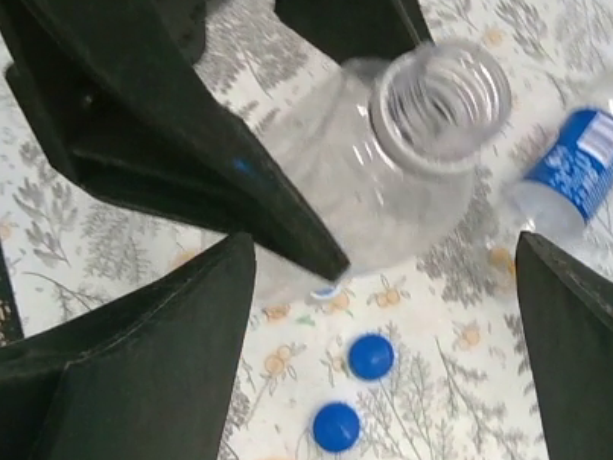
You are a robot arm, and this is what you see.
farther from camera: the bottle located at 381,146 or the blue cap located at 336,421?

The blue cap

